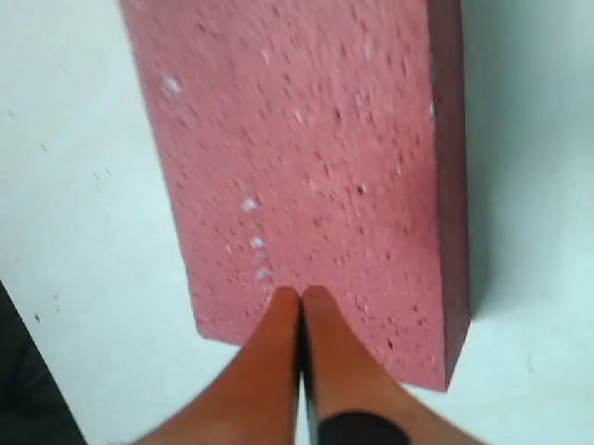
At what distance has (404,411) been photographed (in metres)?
0.066

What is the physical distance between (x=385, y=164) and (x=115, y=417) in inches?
13.15

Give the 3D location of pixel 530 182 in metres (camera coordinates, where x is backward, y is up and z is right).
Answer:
(-0.175, 0.008, 0.089)

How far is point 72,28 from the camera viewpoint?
258 millimetres

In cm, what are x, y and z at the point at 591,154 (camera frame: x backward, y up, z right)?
(-16.3, 1.7, 10.4)

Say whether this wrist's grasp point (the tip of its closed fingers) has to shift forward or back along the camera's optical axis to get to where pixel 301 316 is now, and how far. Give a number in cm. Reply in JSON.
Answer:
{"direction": "back", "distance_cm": 2.0}

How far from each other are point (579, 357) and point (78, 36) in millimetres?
292

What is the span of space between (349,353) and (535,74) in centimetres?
13.0

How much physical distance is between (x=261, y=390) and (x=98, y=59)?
0.782 ft

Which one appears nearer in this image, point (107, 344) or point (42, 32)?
point (42, 32)

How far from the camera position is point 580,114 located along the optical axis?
0.526 feet

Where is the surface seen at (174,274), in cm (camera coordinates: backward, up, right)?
(-28.6, -4.5, -7.6)

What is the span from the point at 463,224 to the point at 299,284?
68 mm

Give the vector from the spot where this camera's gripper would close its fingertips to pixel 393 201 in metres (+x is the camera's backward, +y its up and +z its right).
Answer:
(-0.027, 0.032, 0.030)

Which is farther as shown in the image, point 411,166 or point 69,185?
point 69,185

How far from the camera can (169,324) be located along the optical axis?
30.3 cm

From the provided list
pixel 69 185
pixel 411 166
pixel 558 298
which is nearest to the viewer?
pixel 411 166

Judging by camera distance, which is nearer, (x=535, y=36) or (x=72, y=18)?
(x=535, y=36)

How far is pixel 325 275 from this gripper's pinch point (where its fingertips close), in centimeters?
5.0

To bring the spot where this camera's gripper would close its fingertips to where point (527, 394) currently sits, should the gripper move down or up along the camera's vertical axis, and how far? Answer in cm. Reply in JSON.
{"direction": "down", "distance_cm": 5.2}

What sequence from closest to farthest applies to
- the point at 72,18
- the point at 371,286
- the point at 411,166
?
the point at 411,166
the point at 371,286
the point at 72,18

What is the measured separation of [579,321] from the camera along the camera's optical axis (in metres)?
0.183

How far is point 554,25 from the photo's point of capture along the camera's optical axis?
155mm

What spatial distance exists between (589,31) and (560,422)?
0.160 m

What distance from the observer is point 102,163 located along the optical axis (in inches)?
11.18

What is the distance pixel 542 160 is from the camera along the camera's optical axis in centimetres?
17.1

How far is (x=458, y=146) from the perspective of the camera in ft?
0.545
